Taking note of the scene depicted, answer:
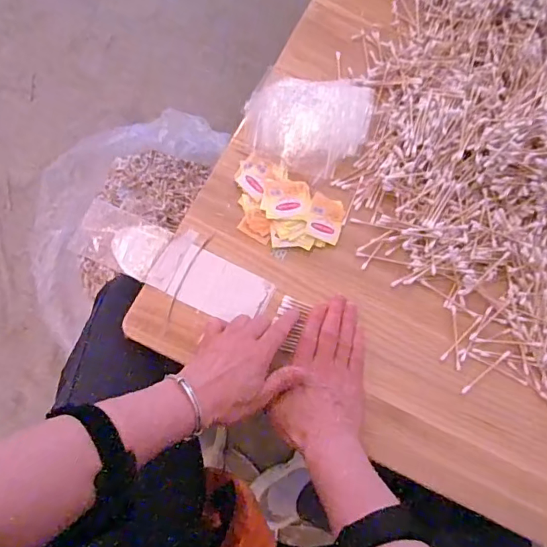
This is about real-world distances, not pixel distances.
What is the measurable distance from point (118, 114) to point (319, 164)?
0.78 meters

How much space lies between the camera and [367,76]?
23.42 inches

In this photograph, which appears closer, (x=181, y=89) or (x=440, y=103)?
(x=440, y=103)

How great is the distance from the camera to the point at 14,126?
1157mm

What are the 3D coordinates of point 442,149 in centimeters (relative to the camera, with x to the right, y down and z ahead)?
(19.6, -14.4, 54.8)

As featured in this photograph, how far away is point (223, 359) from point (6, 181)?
94.0 centimetres

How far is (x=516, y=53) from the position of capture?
1.856 ft

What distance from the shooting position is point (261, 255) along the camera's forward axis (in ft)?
1.74

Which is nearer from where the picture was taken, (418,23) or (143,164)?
(418,23)

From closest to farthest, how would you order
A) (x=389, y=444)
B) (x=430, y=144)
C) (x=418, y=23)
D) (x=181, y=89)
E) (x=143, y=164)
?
1. (x=389, y=444)
2. (x=430, y=144)
3. (x=418, y=23)
4. (x=143, y=164)
5. (x=181, y=89)

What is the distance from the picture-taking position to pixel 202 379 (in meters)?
0.42

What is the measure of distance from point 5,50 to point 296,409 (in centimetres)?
127.6

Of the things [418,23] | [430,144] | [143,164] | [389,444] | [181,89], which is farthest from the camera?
[181,89]

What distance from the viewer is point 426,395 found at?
50.3 centimetres

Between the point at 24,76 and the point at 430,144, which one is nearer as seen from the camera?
the point at 430,144

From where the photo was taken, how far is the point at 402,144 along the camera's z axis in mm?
553

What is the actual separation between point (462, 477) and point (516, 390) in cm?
10.8

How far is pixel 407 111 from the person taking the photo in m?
0.56

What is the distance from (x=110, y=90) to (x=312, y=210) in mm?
863

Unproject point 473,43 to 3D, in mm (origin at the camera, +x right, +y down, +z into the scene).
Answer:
(246, -282, 580)

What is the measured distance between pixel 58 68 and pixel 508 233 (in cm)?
115.8

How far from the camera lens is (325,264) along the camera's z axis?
53.4 cm

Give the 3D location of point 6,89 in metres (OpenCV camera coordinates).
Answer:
(-0.686, -0.473, 1.208)
